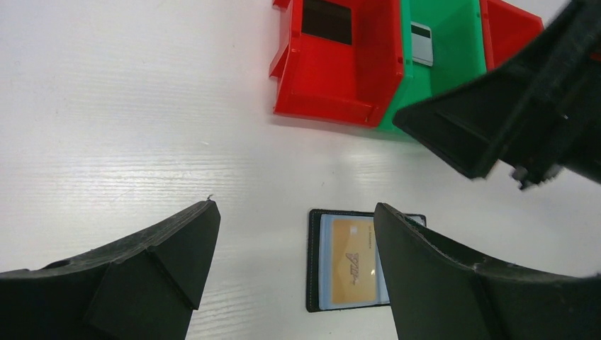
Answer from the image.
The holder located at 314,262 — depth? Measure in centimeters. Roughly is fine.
32 centimeters.
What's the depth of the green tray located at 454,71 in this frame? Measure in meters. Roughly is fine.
Its depth is about 0.39 meters.
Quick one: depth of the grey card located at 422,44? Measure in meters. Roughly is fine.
It's roughly 0.42 meters from the lens.
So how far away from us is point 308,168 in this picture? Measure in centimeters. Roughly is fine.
Around 34 centimeters.
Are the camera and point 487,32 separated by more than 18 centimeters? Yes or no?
Yes.
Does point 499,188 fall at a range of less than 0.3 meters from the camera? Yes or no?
No.
